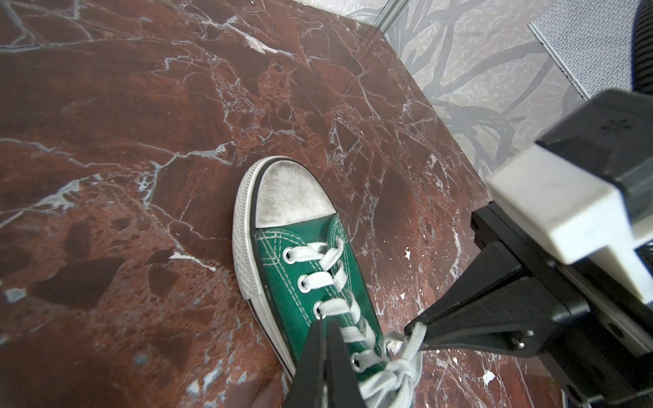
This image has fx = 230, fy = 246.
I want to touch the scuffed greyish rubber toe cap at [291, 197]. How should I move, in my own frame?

21 millimeters to the left, then 21 millimeters up, then 81 millimeters forward

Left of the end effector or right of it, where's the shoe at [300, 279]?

left

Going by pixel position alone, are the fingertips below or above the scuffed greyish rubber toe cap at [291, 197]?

below

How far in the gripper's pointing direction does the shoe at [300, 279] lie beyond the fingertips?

roughly 42 millimeters

